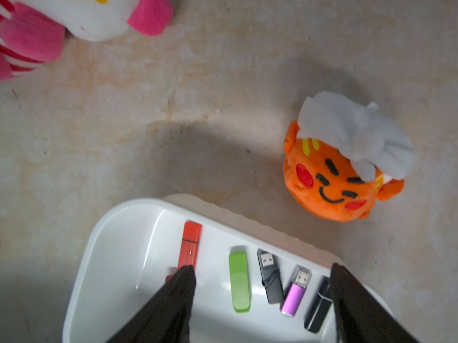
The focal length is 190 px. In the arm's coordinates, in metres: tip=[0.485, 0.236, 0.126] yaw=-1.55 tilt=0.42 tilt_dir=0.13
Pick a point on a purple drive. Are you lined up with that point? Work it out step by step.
Purple drive: at (294, 287)
Spot straight below the gripper: (260, 213)
Error right in the picture ≈ 0.037 m
Error up in the picture ≈ -0.072 m
Picture right, in the arm's axes = (cos(yaw), sin(yaw)) = (cos(-1.55), sin(-1.55)) = (0.021, -1.000)
Picture up, in the arm's axes = (-sin(yaw), cos(yaw)) = (1.000, 0.021)
Move = error right × picture right + error up × picture up = 0.037 × (0.021, -1.000) + (-0.072) × (1.000, 0.021) = (-0.071, -0.039) m
Target = tip + move = (0.485, 0.236) + (-0.071, -0.039) = (0.414, 0.197) m
Distance to move = √((-0.071)² + (-0.039)²) = 0.081 m
Lined up (within 0.02 m)? 0.081 ≥ 0.02, so no
